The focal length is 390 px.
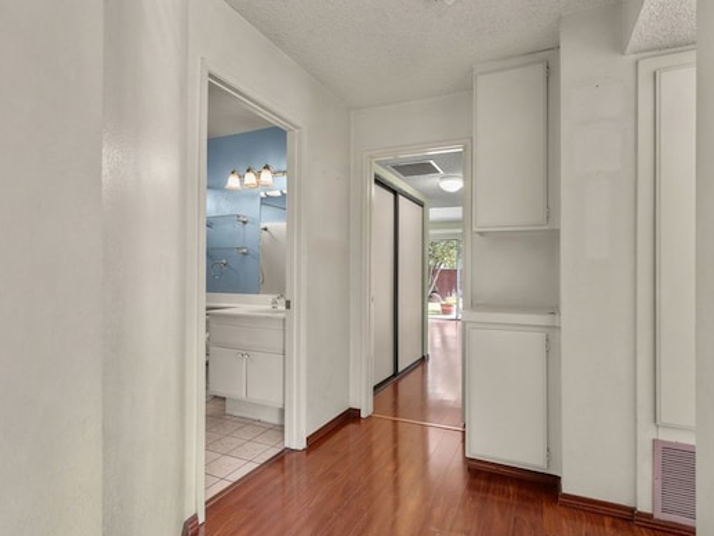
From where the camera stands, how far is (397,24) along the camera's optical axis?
6.94ft

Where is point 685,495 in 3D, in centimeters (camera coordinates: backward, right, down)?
(-165, 151, 104)

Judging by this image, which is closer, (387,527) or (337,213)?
(387,527)

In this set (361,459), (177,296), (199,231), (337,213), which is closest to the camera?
(177,296)

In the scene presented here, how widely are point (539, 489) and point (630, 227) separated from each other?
1.51 m

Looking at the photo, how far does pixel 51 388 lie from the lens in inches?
28.0

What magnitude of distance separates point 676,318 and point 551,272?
840mm

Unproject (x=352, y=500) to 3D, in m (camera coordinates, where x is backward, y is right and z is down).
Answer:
(-2.04, -0.01, 1.22)

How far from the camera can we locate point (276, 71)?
95.7 inches

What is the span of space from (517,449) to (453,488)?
0.43 metres

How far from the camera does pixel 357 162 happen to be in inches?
128

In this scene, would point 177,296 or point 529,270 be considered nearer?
point 177,296

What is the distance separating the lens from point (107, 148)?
88 cm

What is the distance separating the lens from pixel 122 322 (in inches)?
38.8

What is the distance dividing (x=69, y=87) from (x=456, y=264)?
381 inches

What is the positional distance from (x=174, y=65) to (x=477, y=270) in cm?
207

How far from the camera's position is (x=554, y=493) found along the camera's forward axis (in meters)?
2.04

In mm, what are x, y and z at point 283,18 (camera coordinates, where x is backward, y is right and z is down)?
(-2143, -384, -1347)

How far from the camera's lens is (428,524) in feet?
5.98

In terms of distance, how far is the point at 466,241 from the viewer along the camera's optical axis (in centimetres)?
277

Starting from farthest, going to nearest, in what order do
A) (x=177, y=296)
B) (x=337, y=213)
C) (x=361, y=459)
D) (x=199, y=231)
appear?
(x=337, y=213) > (x=361, y=459) > (x=199, y=231) > (x=177, y=296)

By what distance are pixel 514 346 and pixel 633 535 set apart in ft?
3.25

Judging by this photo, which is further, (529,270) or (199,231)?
(529,270)
